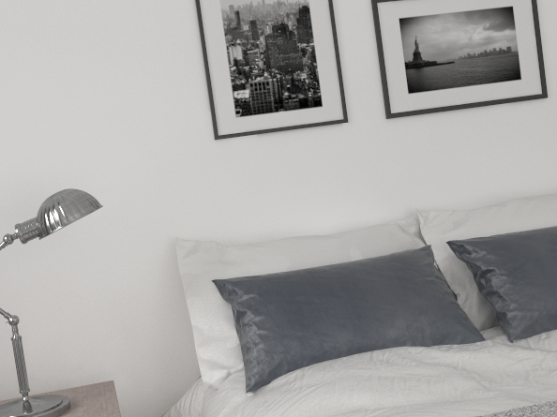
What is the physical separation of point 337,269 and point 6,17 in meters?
1.52

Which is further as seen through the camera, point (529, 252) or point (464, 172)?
point (464, 172)

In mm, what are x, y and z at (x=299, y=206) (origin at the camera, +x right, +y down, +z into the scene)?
(83, -7, 3319)

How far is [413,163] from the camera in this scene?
135 inches

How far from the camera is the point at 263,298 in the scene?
9.03 feet

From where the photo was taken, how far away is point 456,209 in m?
3.48

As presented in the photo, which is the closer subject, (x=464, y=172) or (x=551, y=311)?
(x=551, y=311)

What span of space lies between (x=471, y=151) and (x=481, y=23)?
527mm

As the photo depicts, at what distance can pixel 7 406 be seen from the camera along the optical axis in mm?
2625

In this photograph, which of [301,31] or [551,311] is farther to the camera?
[301,31]

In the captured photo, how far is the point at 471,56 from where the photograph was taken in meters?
3.48

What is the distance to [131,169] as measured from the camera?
3.16 m

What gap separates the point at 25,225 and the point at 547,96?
2.22 m

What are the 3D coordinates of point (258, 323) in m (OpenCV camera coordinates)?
(-0.07, 0.37, 2.69)

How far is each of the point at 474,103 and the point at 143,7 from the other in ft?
4.59

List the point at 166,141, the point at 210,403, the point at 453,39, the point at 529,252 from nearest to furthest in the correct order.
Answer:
the point at 210,403
the point at 529,252
the point at 166,141
the point at 453,39

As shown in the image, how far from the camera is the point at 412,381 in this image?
244cm

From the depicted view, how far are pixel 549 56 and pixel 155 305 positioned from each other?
1.95 meters

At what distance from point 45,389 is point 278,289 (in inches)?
40.2

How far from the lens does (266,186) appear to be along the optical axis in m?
3.29

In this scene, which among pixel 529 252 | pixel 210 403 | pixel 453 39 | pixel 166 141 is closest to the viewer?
pixel 210 403

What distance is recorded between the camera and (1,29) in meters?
3.03

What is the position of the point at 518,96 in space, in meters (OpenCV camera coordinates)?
(1.00, -0.47, 3.52)
